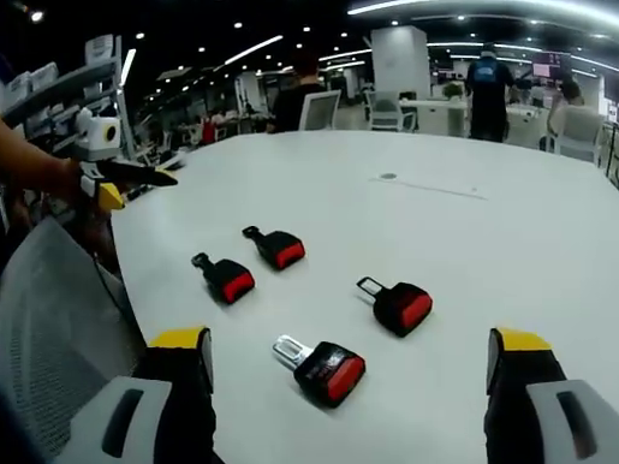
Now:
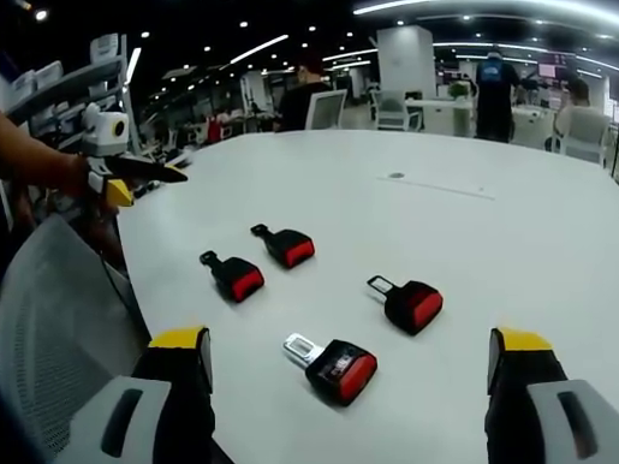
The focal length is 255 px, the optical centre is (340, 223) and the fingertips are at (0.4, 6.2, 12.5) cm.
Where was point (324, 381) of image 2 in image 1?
[311, 382]
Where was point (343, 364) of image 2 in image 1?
[330, 366]
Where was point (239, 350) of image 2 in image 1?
[231, 351]
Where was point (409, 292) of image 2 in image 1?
[398, 294]
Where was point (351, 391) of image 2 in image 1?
[339, 393]
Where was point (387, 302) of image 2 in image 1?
[376, 304]
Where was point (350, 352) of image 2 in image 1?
[338, 354]
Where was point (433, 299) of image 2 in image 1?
[422, 301]
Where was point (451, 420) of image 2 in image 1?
[443, 421]
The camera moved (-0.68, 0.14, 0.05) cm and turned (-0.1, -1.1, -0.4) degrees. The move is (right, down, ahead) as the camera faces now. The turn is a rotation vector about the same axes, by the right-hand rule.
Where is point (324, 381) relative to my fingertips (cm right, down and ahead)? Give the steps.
In image 1: (311, 382)
Lens distortion: too large to triangulate
Depth by eye ≈ 17.4 cm
Right of the camera ≈ -1.3 cm
Down from the camera ≈ 12.6 cm
Offset = (right, down, depth) − fingertips = (-1.3, 12.6, 17.4) − (0.4, 6.2, 12.5) = (-1.7, 6.4, 4.9) cm
Between the fingers? no
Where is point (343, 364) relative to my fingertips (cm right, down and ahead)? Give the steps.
In image 1: (330, 366)
Lens distortion: too large to triangulate
Depth by eye ≈ 18.4 cm
Right of the camera ≈ 0.2 cm
Down from the camera ≈ 11.5 cm
Offset = (right, down, depth) − fingertips = (0.2, 11.5, 18.4) − (0.4, 6.2, 12.5) = (-0.2, 5.3, 5.9) cm
Between the fingers? no
